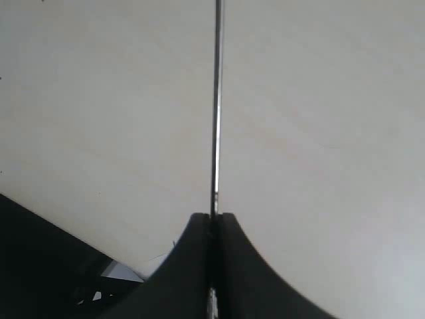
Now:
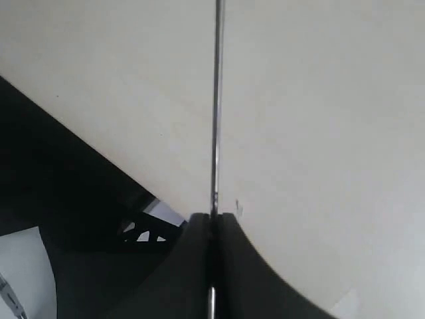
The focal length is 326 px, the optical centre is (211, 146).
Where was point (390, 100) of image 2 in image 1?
[278, 139]
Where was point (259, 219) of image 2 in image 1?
hidden
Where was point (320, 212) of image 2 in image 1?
hidden
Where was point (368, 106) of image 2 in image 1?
[263, 146]
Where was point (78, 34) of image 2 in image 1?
[17, 118]
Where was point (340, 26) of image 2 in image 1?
[230, 90]
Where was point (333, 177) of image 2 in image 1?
[248, 206]
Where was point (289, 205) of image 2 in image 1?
hidden
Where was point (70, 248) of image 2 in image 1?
out of view
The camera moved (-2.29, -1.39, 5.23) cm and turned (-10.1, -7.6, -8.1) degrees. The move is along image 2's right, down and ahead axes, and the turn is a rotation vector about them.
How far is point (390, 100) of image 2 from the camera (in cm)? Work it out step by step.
Match in image 1: (278, 139)
Lens distortion: small
Without the rotation = (278, 139) rotated by (10.1, 7.6, 8.1) degrees = (331, 93)
Shift in x = 331 - 390 = -59 px
Pixels from centre = 331 - 211 = 120 px
Depth = (focal length * move right - pixels from centre * move ahead) / shift = (326 * (-2.29) - 120 * 5.23) / (-59) = (-746.54 - 627.6) / (-59) = -1374.14 / (-59) = 23.3 cm
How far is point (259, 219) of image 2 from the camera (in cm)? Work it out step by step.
Match in image 1: hidden, so can't triangulate
Depth by eye: about 26.9 cm
